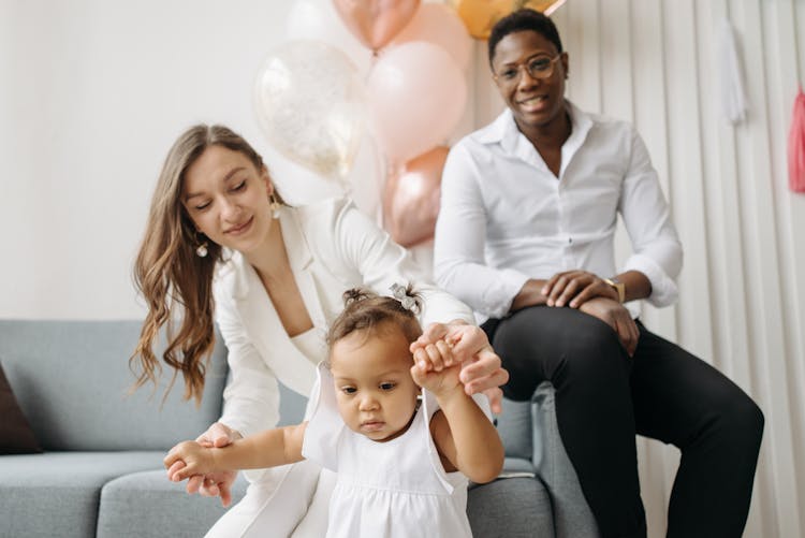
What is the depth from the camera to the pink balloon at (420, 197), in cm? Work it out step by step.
Edge pixels: (426, 150), (410, 248)
Actual span across the view ≈ 30.9 cm
Span in pixels = √((426 − 410)² + (248 − 150)²) = 99 px
Focal length ≈ 740 px
Depth = focal length × actual span / span in pixels = 740 × 30.9 / 99 = 231.0 cm
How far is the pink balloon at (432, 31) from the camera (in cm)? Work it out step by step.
Edge pixels: (393, 39), (469, 65)
Actual span across the view ≈ 25.8 cm
Span in pixels = √((469 − 393)² + (65 − 39)²) = 80 px
Depth = focal length × actual span / span in pixels = 740 × 25.8 / 80 = 238.7 cm
